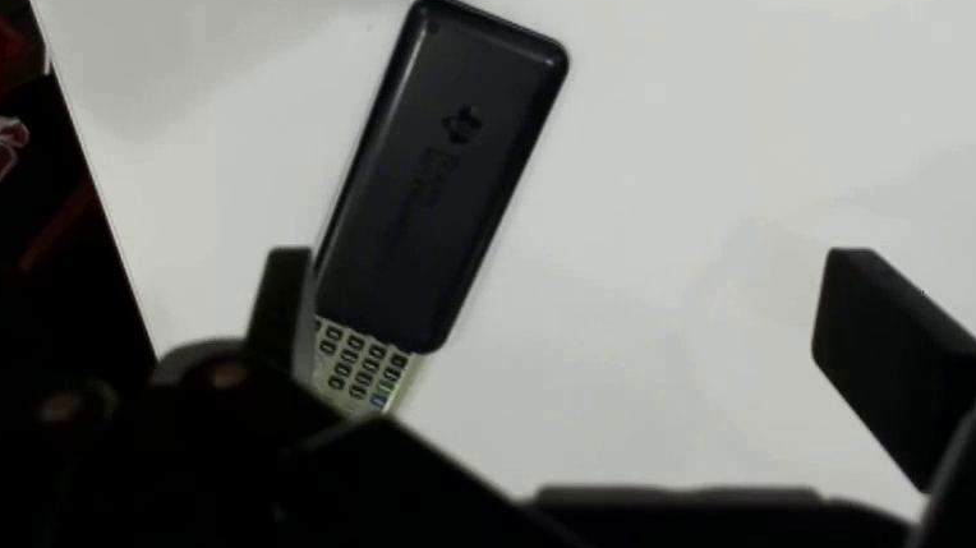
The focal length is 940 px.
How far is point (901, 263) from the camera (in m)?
0.49
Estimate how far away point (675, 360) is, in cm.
53.4
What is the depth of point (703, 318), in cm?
52.1
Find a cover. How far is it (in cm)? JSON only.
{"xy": [450, 180], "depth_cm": 49.3}
